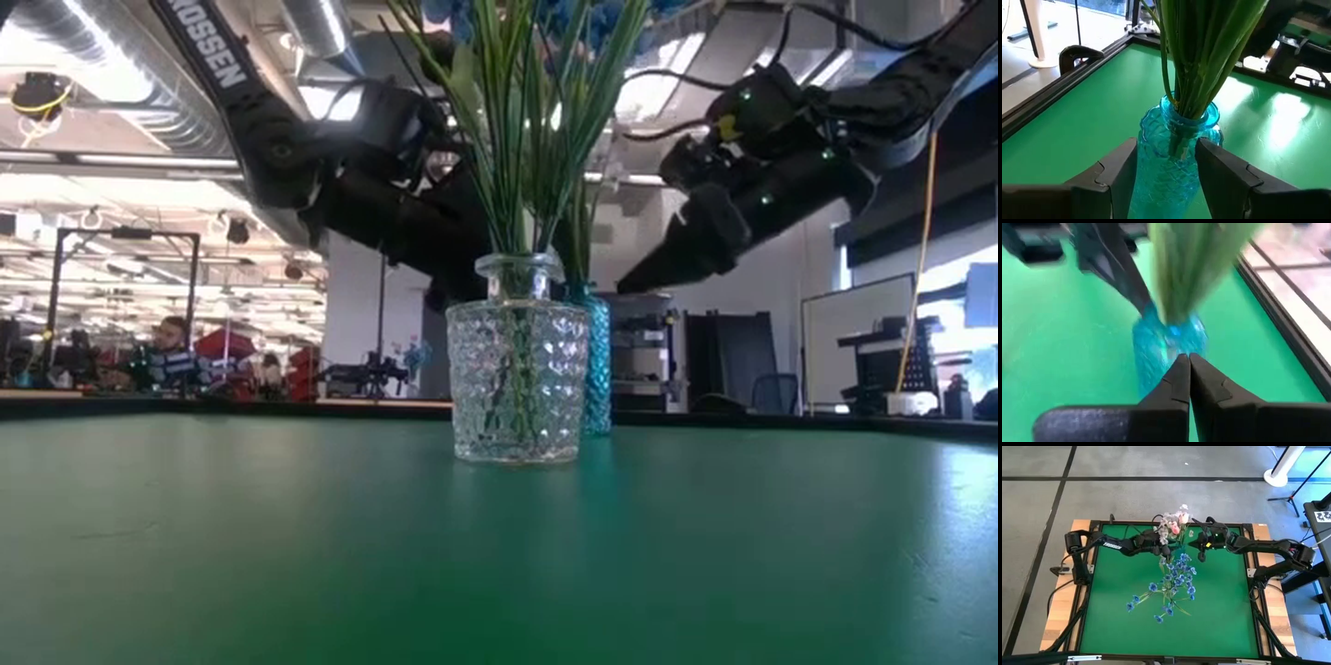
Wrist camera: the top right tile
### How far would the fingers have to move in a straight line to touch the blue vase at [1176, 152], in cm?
0.6 cm.

